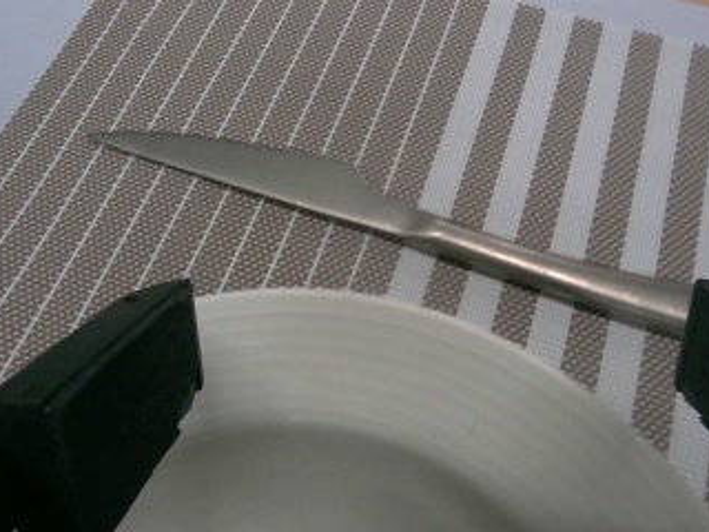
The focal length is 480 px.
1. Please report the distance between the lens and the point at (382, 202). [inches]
6.2 inches
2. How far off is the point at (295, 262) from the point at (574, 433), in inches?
3.7 inches
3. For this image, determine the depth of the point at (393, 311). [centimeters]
11.0 centimeters
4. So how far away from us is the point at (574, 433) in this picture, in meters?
0.099 meters
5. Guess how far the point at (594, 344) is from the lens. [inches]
5.5 inches
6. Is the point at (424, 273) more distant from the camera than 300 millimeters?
no
